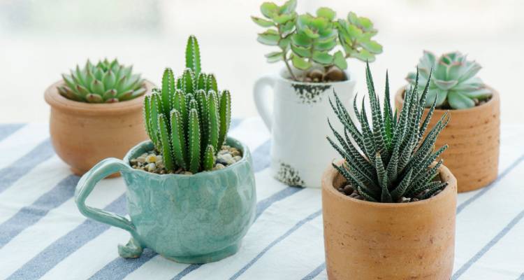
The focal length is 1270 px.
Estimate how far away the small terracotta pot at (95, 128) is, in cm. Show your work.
Edge pixels: (49, 127), (145, 127)
Real span ≈ 8.2 cm
Span in the image = 145 − 49 = 96 px
Distance from the camera = focal length × real span ÷ span in the image = 1270 × 8.2 ÷ 96 = 108.5 cm
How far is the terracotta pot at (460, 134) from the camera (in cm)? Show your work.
Edge pixels: (491, 88), (491, 182)
Real span ≈ 7.7 cm
Span in the image = 182 − 88 = 94 px
Distance from the camera = focal length × real span ÷ span in the image = 1270 × 7.7 ÷ 94 = 104.0 cm
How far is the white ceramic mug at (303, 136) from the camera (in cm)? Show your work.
Edge pixels: (284, 69), (284, 183)
Real span ≈ 9.6 cm
Span in the image = 183 − 69 = 114 px
Distance from the camera = focal length × real span ÷ span in the image = 1270 × 9.6 ÷ 114 = 106.9 cm
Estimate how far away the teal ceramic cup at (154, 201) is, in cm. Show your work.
Edge pixels: (74, 199), (256, 199)
Real span ≈ 13.4 cm
Span in the image = 256 − 74 = 182 px
Distance from the camera = focal length × real span ÷ span in the image = 1270 × 13.4 ÷ 182 = 93.5 cm
